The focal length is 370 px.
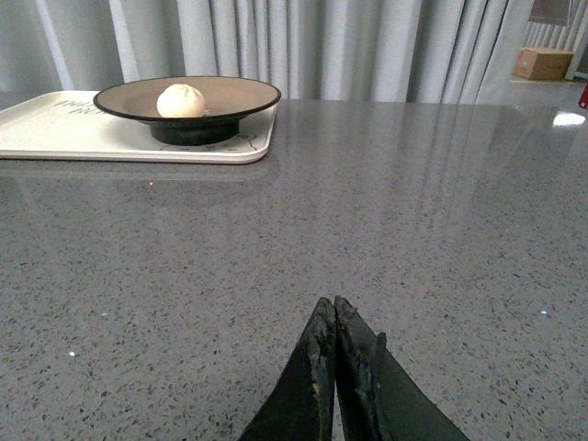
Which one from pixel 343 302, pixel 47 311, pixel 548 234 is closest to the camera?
pixel 343 302

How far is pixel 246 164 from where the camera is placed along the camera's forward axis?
16.03 inches

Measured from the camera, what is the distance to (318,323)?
0.09 meters

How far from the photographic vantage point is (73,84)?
0.65m

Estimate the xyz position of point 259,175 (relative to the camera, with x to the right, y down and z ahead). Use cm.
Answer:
(-3.7, -5.3, 38.6)

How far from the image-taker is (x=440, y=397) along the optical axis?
17.0 centimetres

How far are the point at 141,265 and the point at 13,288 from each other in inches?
3.03

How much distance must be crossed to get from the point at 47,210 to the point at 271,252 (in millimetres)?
207

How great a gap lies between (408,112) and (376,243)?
412mm

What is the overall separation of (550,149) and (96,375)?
54.5 centimetres

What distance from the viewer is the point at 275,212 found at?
1.042 feet

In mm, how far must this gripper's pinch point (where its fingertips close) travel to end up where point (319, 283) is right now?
139

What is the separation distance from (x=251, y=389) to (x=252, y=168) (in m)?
0.27

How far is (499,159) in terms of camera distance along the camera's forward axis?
436 millimetres

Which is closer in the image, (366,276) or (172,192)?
(366,276)

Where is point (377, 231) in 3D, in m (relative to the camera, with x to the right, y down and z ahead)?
(0.066, 0.006, 0.294)

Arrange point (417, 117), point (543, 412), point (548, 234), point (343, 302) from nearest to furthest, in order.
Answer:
point (343, 302) → point (543, 412) → point (548, 234) → point (417, 117)

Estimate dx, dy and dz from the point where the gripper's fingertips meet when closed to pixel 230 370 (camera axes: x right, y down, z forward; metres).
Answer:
(-0.040, 0.050, 0.080)

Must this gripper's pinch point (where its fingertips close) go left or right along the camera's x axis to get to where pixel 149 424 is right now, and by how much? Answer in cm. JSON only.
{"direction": "left", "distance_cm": 7.1}

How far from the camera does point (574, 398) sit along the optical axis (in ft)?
0.56

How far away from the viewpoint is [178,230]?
0.29m

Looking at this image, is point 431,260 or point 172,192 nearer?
point 431,260

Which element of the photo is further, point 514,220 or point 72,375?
point 514,220

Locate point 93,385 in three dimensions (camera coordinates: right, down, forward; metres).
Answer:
(-0.096, 0.077, 0.173)

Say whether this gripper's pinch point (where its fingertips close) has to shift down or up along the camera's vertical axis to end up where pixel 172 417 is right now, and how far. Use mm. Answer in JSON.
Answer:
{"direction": "down", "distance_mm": 62}

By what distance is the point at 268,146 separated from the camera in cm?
42.4

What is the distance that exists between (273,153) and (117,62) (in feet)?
1.42
